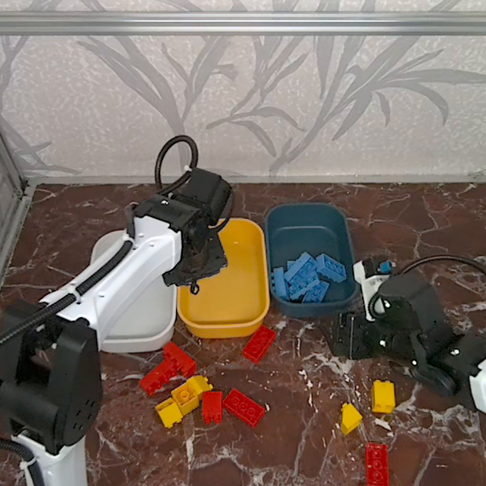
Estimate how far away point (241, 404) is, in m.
0.88
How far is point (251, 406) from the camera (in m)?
0.88
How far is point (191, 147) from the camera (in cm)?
77.9
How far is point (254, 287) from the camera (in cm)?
104.8
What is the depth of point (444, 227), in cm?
114.9
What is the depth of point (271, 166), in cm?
124.9
